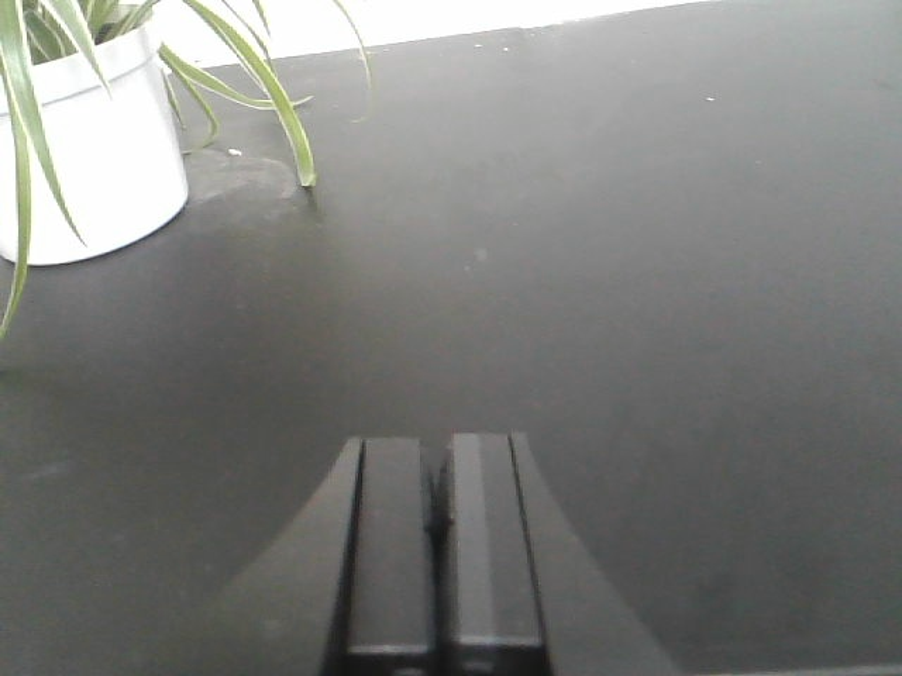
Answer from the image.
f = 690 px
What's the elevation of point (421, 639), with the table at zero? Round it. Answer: 6 in
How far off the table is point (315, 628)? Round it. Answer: 6 in
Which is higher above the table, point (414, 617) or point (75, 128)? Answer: point (414, 617)
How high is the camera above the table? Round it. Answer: 9 in
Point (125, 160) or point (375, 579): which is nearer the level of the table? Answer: point (125, 160)
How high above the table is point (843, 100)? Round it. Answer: 0 in
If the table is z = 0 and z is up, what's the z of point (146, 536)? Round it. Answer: 0 in
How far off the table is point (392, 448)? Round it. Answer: 5 in
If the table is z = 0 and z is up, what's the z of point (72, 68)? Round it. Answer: 5 in
